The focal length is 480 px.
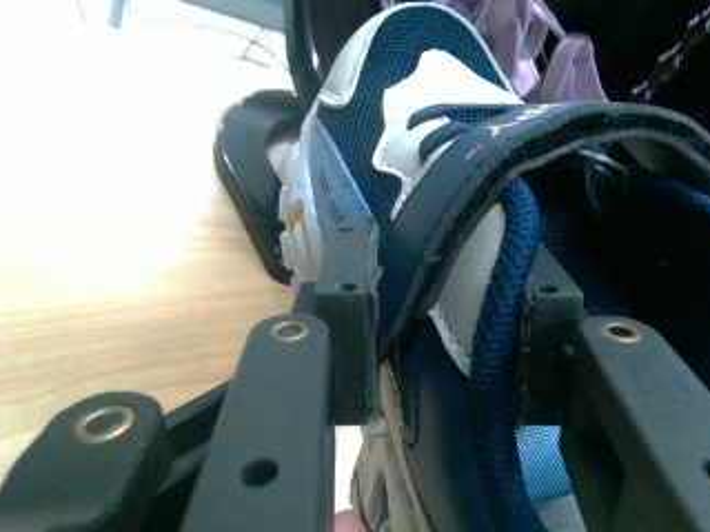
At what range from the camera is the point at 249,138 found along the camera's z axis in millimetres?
379

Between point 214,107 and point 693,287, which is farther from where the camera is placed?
point 214,107

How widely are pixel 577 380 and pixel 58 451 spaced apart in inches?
2.87

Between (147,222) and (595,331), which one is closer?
(595,331)

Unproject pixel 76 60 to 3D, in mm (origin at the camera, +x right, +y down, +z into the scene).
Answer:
(-207, -154, 378)

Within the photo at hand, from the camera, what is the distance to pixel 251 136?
383mm

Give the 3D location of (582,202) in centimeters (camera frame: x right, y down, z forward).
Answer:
(6.2, -1.7, 12.6)

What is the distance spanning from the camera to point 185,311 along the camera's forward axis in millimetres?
255

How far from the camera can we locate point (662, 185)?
0.10 m

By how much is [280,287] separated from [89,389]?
0.12 meters

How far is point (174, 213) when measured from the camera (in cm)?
30.4

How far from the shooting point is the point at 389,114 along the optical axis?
0.481 feet

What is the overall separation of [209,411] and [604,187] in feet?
0.34

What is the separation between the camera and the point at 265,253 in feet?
0.99

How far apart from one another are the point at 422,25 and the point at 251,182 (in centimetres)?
20.2

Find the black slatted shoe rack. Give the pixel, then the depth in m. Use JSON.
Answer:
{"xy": [249, 167], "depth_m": 0.352}

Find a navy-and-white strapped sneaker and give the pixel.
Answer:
[549, 222]

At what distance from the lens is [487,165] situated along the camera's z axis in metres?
0.09

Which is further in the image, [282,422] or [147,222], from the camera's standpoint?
[147,222]
